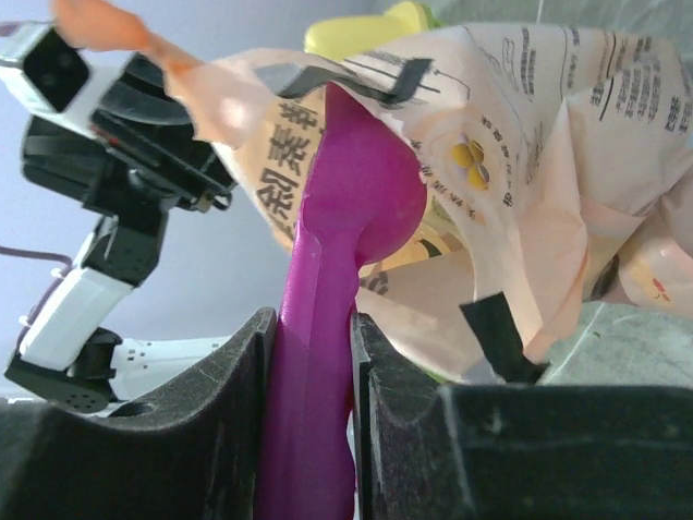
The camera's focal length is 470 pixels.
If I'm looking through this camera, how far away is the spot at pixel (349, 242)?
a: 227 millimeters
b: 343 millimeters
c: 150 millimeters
c: 150 millimeters
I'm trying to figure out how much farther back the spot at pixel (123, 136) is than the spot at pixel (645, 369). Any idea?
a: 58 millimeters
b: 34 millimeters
a: 58 millimeters
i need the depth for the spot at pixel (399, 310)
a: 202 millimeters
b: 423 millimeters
a: 202 millimeters
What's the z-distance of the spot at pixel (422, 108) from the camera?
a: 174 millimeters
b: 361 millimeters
a: 174 millimeters
